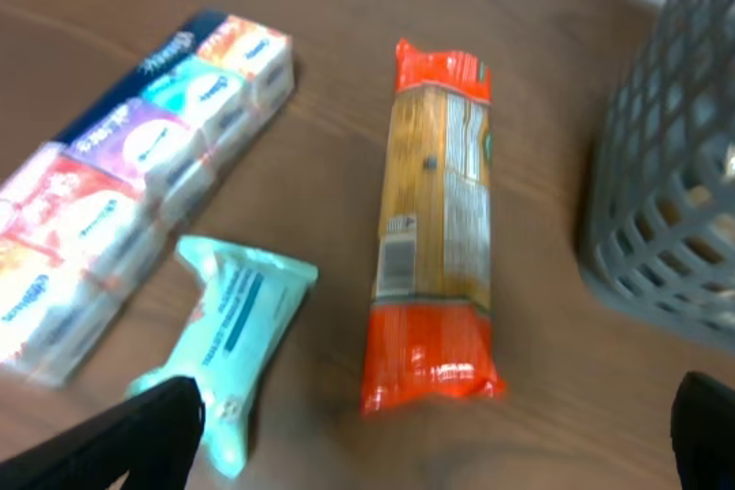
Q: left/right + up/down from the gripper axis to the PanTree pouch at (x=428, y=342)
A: 1.1cm to the right, 10.1cm down
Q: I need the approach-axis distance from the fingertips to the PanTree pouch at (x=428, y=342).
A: ~14.7cm
